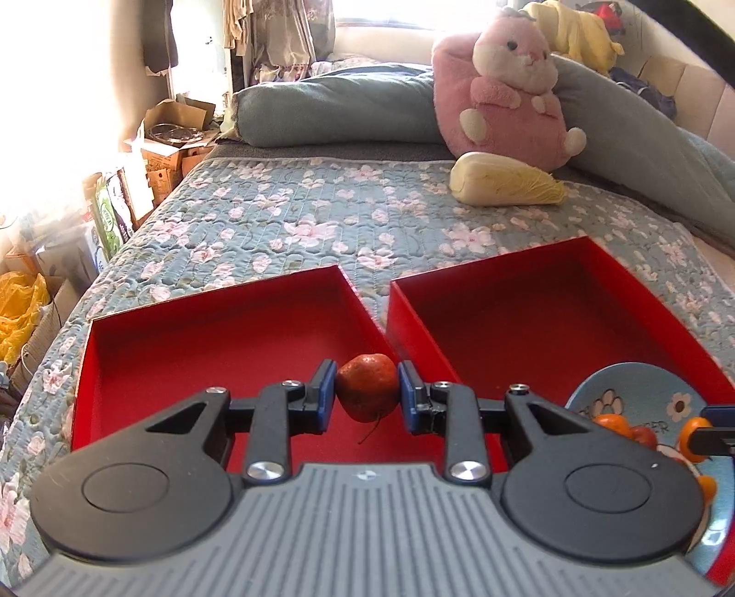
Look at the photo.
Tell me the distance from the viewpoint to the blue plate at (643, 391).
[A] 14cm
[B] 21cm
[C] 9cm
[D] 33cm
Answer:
[B]
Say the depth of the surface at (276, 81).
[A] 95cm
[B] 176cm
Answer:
[B]
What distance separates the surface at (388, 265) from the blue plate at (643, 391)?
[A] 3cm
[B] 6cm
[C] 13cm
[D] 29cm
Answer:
[D]
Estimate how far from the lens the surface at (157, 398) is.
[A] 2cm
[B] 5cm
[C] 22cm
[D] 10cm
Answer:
[C]
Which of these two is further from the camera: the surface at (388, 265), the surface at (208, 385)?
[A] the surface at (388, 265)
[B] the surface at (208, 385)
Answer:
[A]
